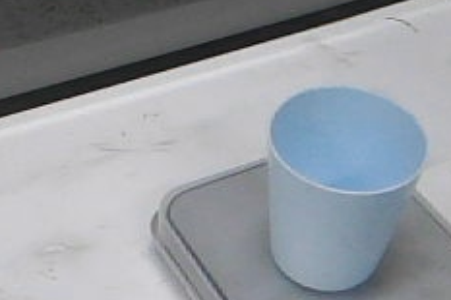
To spot the cup near the end of an edge-to-edge sweep of the photo, should the sweep begin at the right or left edge?
Left.
If a marble started at the cup and rolled straight toward the left edge of the photo, would it cross the photo's centre line?
Yes.
